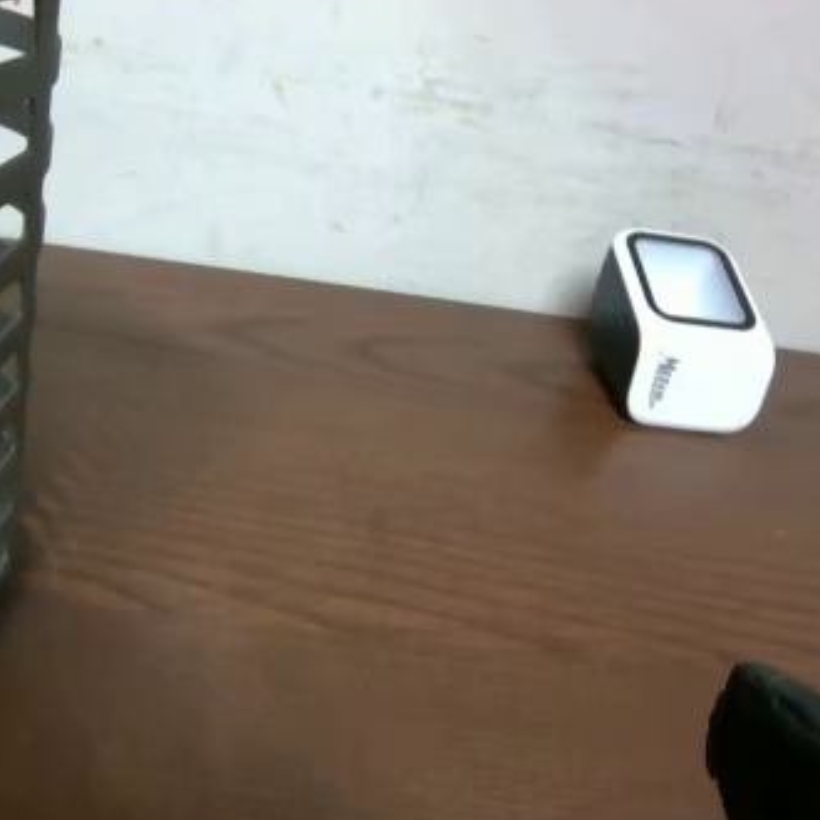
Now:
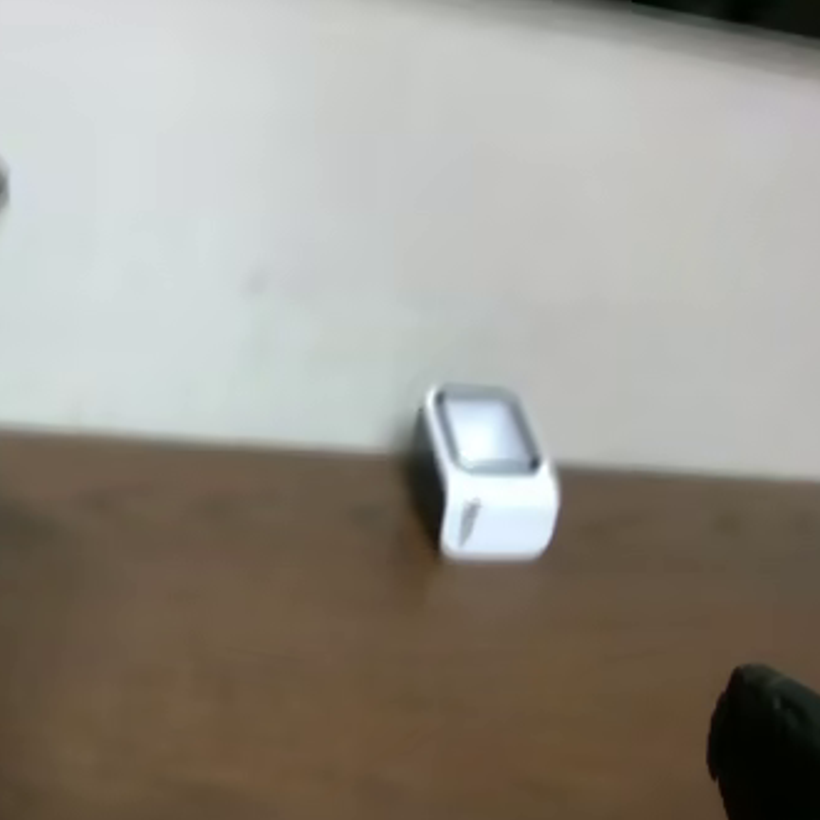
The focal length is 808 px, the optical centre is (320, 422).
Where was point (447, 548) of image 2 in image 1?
[634, 410]
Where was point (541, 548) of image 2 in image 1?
[746, 419]
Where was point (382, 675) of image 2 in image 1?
[563, 533]
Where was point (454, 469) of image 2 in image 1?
[650, 316]
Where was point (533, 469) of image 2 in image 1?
[747, 324]
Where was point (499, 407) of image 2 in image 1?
[703, 255]
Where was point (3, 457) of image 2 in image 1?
[137, 286]
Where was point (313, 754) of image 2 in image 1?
[485, 606]
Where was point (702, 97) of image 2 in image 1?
out of view
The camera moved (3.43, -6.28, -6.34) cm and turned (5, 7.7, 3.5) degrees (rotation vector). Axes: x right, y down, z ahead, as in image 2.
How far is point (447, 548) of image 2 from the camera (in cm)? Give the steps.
In image 1: (634, 410)
Lens distortion: small
Without the rotation = (634, 410) rotated by (-5, -7.7, -3.5) degrees = (516, 465)
Shift in y = 465 - 548 = -83 px
Pixels from centre = 465 - 422 = 43 px
Depth = (focal length * move down - pixels from centre * move ahead) / shift = (808 * (-6.28) - 43 * (-6.34)) / (-83) = (-5074.24 - (-272.62)) / (-83) = -4801.62 / (-83) = 57.9 cm
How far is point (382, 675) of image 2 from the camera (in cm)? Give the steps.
In image 1: (563, 533)
Lens distortion: small
Without the rotation = (563, 533) rotated by (-5, -7.7, -3.5) degrees = (459, 590)
Shift in y = 590 - 675 = -85 px
Pixels from centre = 590 - 422 = 168 px
Depth = (focal length * move down - pixels from centre * move ahead) / shift = (808 * (-6.28) - 168 * (-6.34)) / (-85) = (-5074.24 - (-1065.12)) / (-85) = -4009.12 / (-85) = 47.2 cm
